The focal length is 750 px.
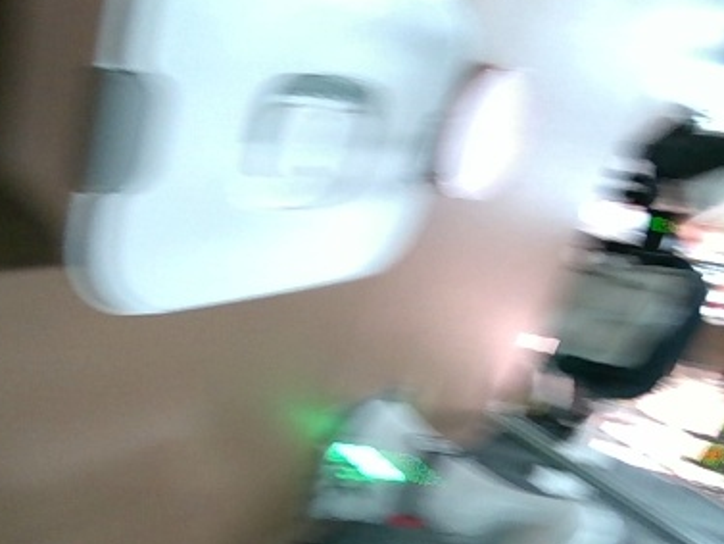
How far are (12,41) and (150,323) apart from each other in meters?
0.308

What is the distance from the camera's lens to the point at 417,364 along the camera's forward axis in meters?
1.273

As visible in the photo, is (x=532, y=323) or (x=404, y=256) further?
(x=532, y=323)

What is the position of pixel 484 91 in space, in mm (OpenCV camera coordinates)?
(160, -234, 999)

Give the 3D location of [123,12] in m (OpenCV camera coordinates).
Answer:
(-0.117, -0.127, 0.373)

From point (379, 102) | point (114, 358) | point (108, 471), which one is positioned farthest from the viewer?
point (108, 471)

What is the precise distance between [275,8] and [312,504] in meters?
0.910

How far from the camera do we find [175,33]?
397 mm

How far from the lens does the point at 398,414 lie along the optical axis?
1.189 metres

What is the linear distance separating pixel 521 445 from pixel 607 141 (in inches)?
27.59

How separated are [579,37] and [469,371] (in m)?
0.667

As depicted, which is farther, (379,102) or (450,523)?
(450,523)

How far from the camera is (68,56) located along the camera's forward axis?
0.400 metres

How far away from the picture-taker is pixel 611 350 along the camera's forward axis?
85.80 inches

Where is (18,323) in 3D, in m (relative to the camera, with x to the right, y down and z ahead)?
(-0.274, 0.041, 0.583)

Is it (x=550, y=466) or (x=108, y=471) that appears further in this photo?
(x=550, y=466)

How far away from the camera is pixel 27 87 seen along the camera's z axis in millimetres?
445

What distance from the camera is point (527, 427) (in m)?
1.725

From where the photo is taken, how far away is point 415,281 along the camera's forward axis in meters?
1.124

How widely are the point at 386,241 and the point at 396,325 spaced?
19.12 inches

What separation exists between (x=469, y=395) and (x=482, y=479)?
49.7 centimetres

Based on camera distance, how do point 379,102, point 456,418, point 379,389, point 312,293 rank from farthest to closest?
point 456,418, point 379,389, point 312,293, point 379,102

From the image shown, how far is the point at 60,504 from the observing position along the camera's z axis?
0.712 meters
